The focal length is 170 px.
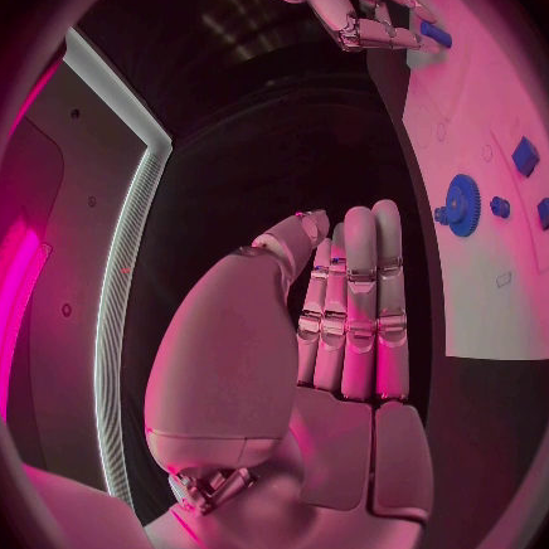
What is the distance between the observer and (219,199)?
0.83m

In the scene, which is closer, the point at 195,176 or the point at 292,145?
the point at 292,145

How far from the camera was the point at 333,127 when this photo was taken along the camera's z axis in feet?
2.04

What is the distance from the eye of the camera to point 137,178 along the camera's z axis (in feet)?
4.05

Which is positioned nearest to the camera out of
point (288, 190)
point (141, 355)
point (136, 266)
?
point (288, 190)

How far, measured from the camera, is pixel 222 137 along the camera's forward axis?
3.296 feet

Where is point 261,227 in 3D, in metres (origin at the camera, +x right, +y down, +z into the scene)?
(-0.052, -0.149, 0.661)

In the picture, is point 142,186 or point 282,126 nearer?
point 282,126

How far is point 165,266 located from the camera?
36.87 inches

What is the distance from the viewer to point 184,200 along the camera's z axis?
1005mm

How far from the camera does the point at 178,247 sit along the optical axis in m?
0.91

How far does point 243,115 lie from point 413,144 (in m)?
1.10

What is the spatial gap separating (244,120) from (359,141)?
768 mm

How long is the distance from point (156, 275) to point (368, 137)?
4.229 feet

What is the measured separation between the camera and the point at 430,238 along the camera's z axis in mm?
230

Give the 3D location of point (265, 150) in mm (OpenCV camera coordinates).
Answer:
(-50, -496, 771)

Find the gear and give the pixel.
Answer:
(462,207)

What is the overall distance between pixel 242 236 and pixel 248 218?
6.6 centimetres
